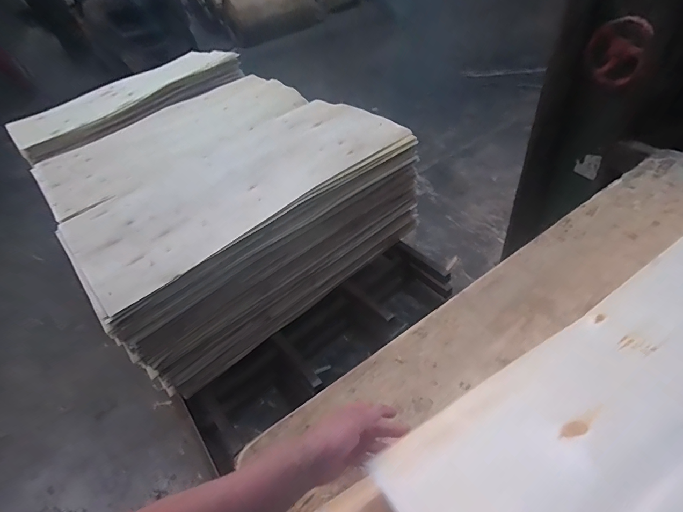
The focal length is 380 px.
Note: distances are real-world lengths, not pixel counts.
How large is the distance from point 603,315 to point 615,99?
76.7cm

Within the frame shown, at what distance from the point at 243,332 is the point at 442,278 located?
87.1cm

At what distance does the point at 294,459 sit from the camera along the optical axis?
1.436ft

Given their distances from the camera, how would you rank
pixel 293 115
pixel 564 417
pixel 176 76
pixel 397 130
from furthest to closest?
pixel 176 76
pixel 293 115
pixel 397 130
pixel 564 417

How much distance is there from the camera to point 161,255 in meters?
1.185

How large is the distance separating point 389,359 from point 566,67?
0.974 m

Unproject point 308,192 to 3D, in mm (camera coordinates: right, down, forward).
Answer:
(-114, -218, 1311)

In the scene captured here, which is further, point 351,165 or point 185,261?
point 351,165

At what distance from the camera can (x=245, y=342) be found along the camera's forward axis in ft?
4.668

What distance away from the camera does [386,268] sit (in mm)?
1814

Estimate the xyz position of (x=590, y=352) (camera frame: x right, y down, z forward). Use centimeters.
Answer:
(35.8, 13.9, 54.6)

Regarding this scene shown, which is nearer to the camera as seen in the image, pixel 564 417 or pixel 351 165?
pixel 564 417

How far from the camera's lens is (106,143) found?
77.64 inches

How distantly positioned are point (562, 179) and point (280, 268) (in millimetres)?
1026

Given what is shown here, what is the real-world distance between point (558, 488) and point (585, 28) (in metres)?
1.099

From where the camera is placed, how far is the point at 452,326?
0.740 m

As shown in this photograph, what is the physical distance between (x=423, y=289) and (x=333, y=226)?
29.93 inches

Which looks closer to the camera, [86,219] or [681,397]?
[681,397]

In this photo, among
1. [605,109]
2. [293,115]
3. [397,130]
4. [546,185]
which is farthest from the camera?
[293,115]

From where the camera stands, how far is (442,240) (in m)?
2.260

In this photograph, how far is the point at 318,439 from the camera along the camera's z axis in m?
0.450

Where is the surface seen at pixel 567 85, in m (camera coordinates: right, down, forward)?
(0.650, -0.493, 1.095)

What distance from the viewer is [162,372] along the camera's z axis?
123.2 cm
